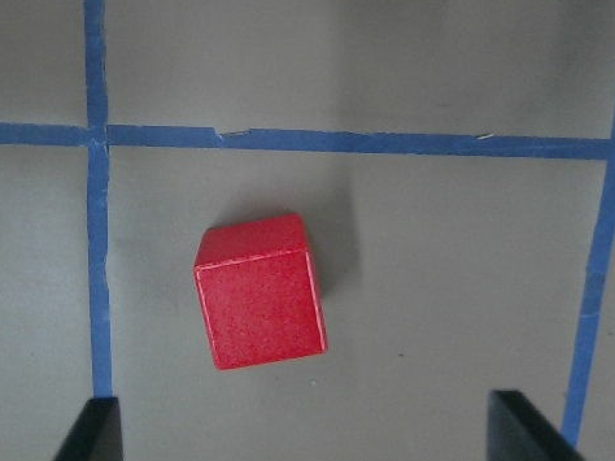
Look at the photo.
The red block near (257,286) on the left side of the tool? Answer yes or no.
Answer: yes
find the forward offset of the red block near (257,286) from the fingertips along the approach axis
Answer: 89 millimeters
